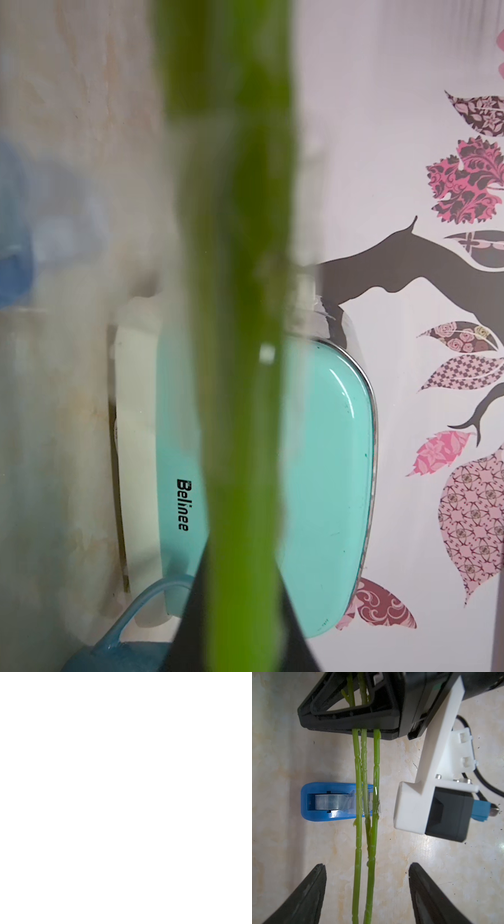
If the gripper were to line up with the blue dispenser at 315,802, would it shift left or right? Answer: left
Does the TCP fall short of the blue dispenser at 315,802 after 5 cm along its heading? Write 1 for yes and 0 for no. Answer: 1
